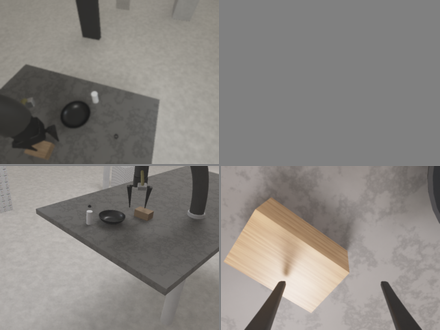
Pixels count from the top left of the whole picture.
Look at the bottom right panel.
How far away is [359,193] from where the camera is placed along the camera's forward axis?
17.1cm

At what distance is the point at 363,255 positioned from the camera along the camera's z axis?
0.20 metres

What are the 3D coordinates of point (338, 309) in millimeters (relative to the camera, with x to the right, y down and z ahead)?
(9, 66, 225)

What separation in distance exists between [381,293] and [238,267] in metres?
0.14

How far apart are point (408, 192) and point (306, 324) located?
0.568 feet

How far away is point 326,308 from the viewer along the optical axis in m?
0.23

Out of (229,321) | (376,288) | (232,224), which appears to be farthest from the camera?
(229,321)

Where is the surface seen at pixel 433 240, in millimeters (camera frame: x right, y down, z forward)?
(92, -7, 187)

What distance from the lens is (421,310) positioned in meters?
0.22

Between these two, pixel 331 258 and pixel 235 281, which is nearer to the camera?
pixel 331 258

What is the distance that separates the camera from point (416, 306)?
0.22 meters

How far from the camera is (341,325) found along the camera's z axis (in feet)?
0.77

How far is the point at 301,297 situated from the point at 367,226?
0.269 ft

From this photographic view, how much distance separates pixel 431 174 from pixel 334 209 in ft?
0.25

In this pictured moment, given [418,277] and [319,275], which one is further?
[418,277]

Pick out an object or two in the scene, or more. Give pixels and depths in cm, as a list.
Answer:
- block [289, 255]: 15.6 cm

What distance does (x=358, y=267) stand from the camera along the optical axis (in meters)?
0.20

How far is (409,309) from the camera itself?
8.74 inches
